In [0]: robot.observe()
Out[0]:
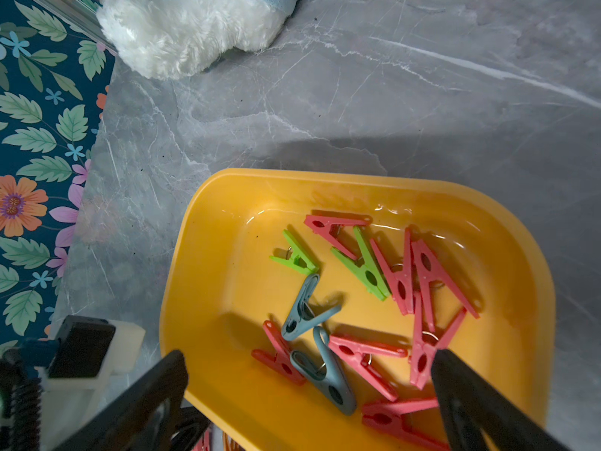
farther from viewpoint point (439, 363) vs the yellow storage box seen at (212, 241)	yellow storage box seen at (212, 241)
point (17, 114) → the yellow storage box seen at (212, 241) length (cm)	50.4
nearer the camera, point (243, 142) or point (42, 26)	point (243, 142)
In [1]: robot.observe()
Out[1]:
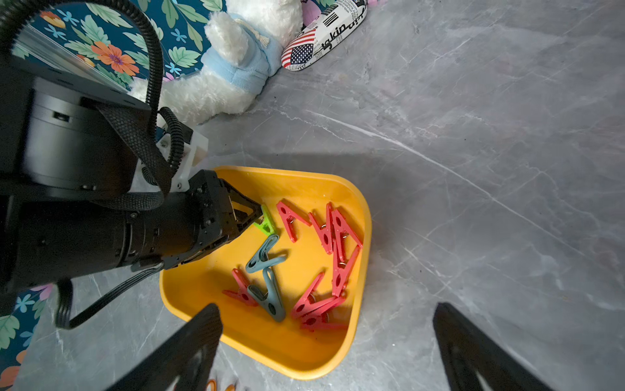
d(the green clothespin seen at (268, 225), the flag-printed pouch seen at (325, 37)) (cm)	28.2
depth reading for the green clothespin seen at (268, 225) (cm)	29.6
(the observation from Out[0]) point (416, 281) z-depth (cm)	17.5
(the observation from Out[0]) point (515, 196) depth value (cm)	16.4
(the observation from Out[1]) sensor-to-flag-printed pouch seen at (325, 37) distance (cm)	34.2
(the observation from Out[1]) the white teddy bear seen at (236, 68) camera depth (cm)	32.3
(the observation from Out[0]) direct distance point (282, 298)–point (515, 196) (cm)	18.9
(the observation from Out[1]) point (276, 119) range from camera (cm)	36.4
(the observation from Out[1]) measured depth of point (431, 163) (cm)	25.2
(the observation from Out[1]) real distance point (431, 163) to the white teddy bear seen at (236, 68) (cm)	29.6
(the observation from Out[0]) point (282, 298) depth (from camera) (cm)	23.3
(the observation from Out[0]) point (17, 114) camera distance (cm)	44.5
